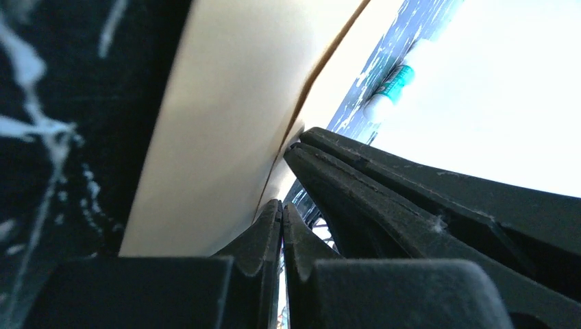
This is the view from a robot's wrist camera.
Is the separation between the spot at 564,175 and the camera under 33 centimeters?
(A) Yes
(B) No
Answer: (B) No
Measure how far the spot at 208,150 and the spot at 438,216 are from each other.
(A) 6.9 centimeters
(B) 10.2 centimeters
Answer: (A) 6.9 centimeters
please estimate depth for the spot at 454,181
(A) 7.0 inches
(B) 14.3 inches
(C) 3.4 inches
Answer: (C) 3.4 inches
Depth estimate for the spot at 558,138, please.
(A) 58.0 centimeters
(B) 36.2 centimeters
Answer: (A) 58.0 centimeters
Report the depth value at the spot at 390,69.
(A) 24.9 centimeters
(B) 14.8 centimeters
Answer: (A) 24.9 centimeters
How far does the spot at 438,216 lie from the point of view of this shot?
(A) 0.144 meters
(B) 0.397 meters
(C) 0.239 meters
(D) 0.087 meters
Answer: (D) 0.087 meters
